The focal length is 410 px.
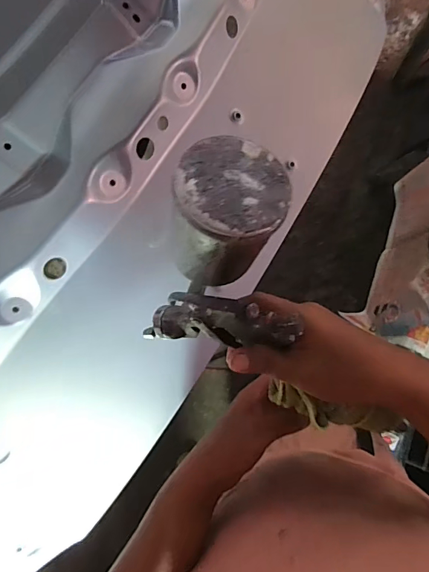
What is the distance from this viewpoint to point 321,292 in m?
1.465

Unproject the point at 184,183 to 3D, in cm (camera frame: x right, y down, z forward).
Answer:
(-1.8, -6.8, 26.1)

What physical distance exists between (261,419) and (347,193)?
45.79 inches

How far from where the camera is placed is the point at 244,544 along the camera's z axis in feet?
1.259

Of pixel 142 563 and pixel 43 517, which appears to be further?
pixel 43 517

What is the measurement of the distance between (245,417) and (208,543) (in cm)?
11.5

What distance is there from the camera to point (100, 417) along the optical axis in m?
0.636

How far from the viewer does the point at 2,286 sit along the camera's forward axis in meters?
0.504

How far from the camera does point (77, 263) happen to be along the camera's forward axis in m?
0.555

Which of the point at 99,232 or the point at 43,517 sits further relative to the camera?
the point at 43,517

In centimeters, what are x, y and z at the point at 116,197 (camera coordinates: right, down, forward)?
(-12.8, -12.3, 54.9)

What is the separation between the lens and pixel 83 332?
594 mm

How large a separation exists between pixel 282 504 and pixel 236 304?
0.700 ft

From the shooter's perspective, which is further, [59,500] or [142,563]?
[59,500]

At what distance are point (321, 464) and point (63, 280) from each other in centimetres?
38.1

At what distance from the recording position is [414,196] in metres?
1.076

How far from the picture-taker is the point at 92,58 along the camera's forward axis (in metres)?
0.531

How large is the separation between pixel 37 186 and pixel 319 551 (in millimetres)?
492

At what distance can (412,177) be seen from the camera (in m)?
1.096

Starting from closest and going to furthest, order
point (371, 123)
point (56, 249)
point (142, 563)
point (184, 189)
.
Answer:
point (184, 189) → point (142, 563) → point (56, 249) → point (371, 123)

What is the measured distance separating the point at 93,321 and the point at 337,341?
38.3cm

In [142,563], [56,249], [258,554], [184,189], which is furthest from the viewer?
[56,249]

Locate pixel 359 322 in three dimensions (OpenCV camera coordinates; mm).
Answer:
(378, 83, 1052)
